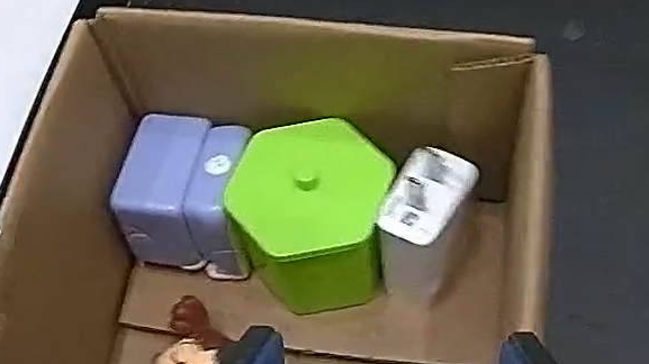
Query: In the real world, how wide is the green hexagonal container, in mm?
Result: approximately 52 mm
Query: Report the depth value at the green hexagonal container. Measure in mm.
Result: approximately 282 mm
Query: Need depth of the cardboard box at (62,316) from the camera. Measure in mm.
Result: approximately 264 mm
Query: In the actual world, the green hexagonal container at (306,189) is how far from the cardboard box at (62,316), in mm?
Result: approximately 95 mm
